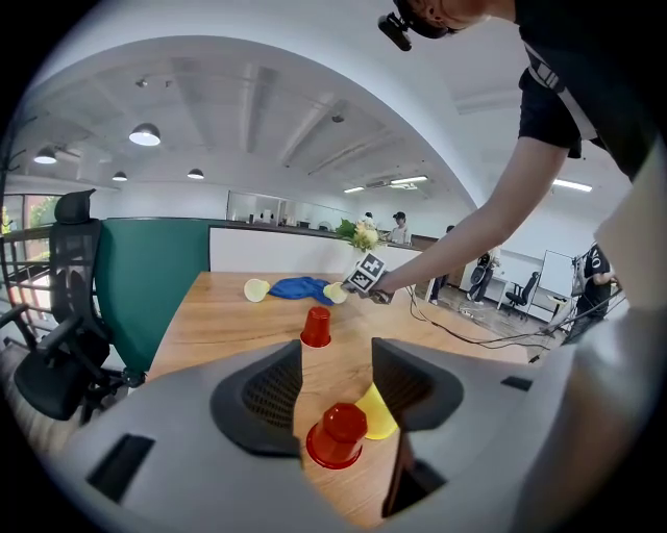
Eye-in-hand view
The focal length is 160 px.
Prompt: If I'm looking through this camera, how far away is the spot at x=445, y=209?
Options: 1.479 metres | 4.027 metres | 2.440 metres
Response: 4.027 metres

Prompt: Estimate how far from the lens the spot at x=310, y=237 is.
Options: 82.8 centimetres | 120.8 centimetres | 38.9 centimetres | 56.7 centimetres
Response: 82.8 centimetres

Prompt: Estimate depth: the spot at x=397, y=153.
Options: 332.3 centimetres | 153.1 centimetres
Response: 332.3 centimetres

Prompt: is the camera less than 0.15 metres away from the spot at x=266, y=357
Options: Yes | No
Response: Yes

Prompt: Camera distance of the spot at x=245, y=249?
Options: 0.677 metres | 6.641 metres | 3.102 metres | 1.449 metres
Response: 0.677 metres

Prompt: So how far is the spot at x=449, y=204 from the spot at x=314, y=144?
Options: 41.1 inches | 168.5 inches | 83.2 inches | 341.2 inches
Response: 168.5 inches

